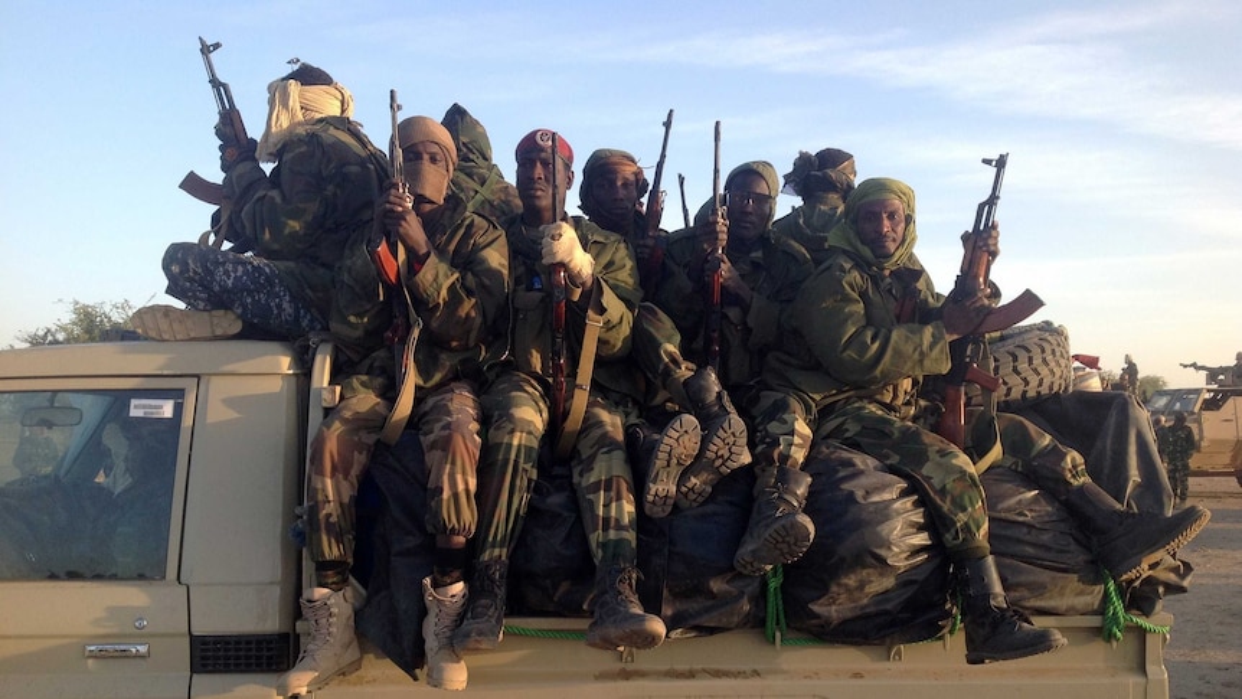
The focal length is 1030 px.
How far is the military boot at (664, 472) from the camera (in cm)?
329.5
